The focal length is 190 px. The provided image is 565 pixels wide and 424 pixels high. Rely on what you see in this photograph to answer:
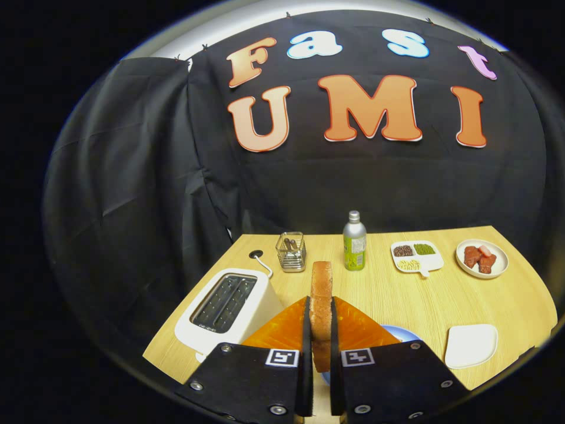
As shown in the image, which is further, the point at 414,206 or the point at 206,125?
the point at 206,125

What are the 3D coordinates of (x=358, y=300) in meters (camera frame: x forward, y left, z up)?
(0.394, -0.175, -0.245)

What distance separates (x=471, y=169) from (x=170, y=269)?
1383mm

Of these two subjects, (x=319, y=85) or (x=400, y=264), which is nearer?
(x=400, y=264)

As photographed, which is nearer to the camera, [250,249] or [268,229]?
[250,249]

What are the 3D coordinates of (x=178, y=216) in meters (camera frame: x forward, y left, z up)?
(0.866, 0.524, -0.018)

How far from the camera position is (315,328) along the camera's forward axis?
0.094 m

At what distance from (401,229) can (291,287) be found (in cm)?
53.3

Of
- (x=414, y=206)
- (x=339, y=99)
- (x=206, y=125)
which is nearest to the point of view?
(x=339, y=99)

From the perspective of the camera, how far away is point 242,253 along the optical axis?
0.721 metres

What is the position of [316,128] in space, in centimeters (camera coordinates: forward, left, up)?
(66.0, -11.5, 36.6)

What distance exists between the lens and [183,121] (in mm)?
820

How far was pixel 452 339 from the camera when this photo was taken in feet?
0.579

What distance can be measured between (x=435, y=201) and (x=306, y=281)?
60.4cm

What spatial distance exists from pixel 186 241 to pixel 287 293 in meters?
0.669

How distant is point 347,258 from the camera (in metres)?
0.499

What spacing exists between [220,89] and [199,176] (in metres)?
0.536

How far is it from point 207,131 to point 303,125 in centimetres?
53.1

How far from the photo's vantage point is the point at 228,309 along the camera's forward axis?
0.260m

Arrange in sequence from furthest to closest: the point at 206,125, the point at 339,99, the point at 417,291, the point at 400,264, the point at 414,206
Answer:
the point at 206,125, the point at 414,206, the point at 339,99, the point at 400,264, the point at 417,291

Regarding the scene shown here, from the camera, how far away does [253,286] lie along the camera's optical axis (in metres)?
0.304

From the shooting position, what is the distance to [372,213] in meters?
0.716

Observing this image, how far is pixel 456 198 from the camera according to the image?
1.752 feet
